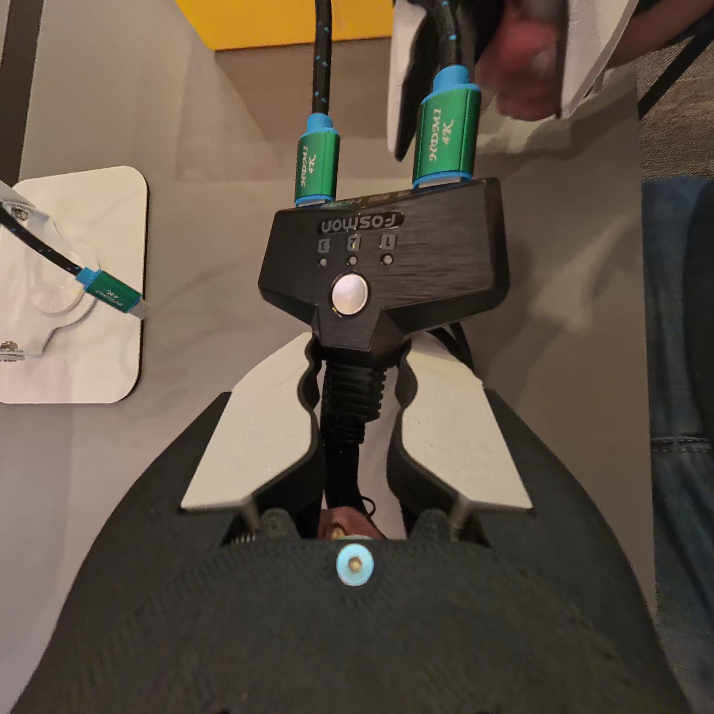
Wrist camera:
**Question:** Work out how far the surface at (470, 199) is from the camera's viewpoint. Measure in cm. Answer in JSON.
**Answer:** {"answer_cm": 9.0}

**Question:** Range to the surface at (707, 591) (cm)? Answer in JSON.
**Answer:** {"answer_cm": 20.8}

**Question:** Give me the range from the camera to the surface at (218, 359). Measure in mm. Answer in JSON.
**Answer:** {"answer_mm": 262}

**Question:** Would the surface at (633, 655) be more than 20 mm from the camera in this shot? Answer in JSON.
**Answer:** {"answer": true}

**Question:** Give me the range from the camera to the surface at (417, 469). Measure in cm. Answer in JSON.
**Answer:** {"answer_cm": 6.8}

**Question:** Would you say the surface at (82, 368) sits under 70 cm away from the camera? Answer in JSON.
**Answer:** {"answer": true}

